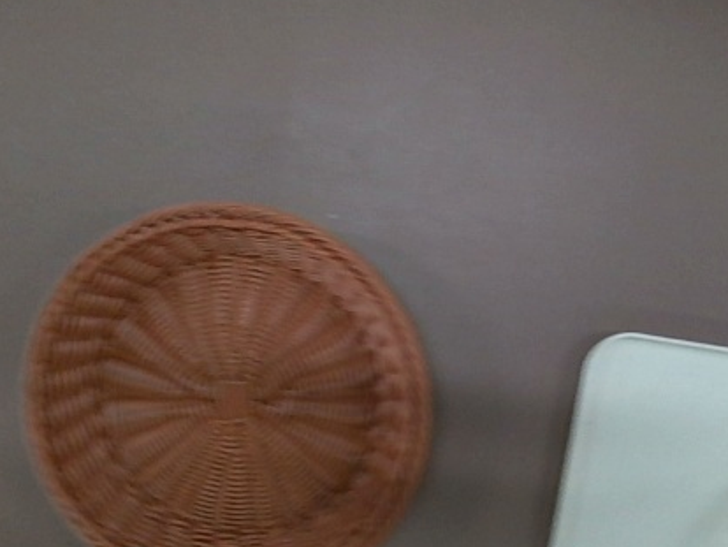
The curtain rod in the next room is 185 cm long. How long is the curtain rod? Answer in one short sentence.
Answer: The curtain rod is 185 cm long.
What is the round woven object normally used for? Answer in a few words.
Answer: Holding bread, fruit or small items
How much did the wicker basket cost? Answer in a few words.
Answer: Can't tell from the photo
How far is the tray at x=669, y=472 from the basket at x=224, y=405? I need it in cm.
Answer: Roughly 35.1 cm in a straight line.
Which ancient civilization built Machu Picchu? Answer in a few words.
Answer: The Inca civilization
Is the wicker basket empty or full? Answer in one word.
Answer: Empty
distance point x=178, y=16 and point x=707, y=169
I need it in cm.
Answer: Close to 41.1 cm.
